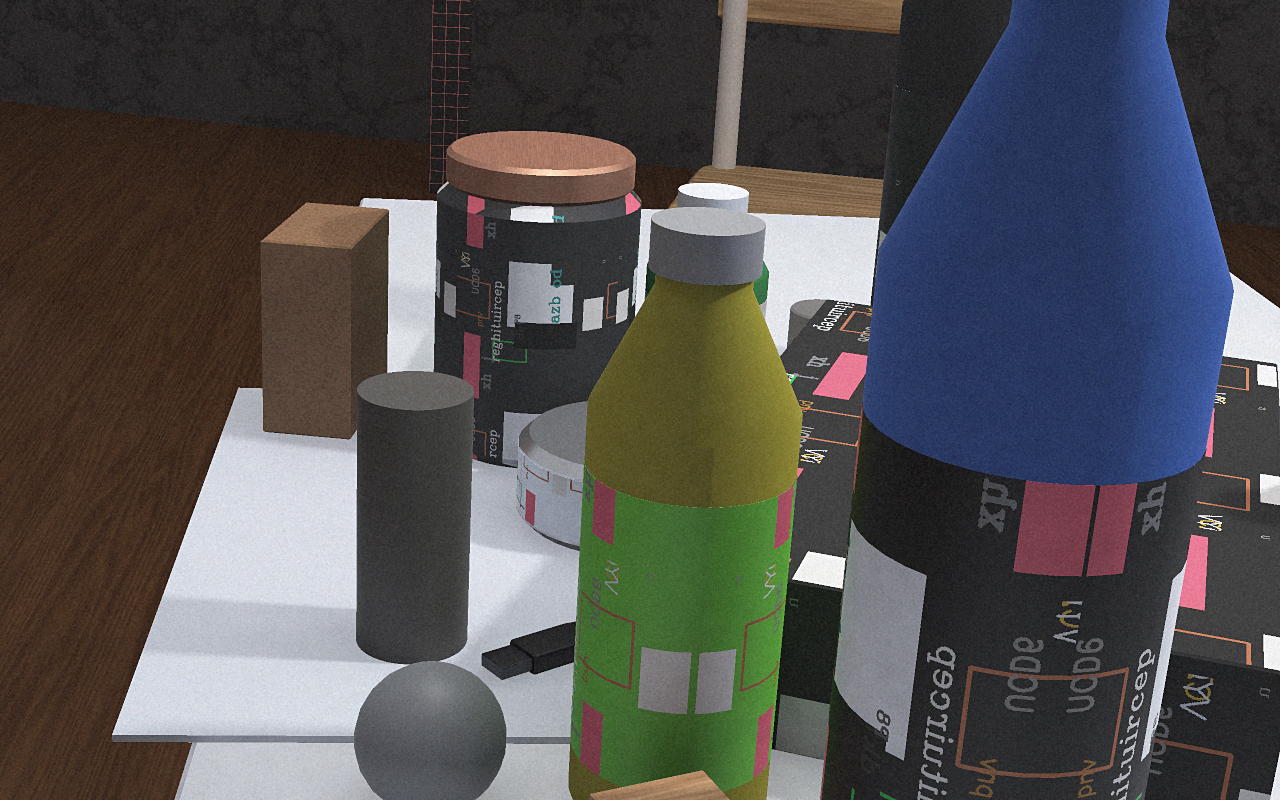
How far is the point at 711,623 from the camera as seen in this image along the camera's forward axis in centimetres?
47.4

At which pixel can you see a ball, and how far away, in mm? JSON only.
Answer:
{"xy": [430, 734], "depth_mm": 484}

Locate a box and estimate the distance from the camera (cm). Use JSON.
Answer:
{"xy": [323, 317], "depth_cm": 74.9}

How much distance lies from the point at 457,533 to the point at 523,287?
16.4cm

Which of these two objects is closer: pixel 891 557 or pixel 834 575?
pixel 891 557

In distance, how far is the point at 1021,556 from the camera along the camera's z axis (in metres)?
0.373

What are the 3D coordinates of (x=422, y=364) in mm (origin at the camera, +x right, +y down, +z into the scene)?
(-106, -17, 872)

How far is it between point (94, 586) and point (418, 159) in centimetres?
227.4

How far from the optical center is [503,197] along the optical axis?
0.707 metres

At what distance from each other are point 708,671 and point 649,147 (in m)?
3.800

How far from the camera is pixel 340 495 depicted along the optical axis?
0.710 m

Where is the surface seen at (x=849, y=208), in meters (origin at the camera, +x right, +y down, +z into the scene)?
(0.229, -0.209, 1.956)

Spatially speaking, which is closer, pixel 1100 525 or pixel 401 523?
pixel 1100 525

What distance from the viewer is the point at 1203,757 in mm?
504

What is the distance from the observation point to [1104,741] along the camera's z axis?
0.392 metres

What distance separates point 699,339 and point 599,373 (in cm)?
28.1

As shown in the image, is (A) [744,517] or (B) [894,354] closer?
(B) [894,354]

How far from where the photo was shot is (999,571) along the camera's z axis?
14.79 inches

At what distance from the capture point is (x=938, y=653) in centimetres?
38.7
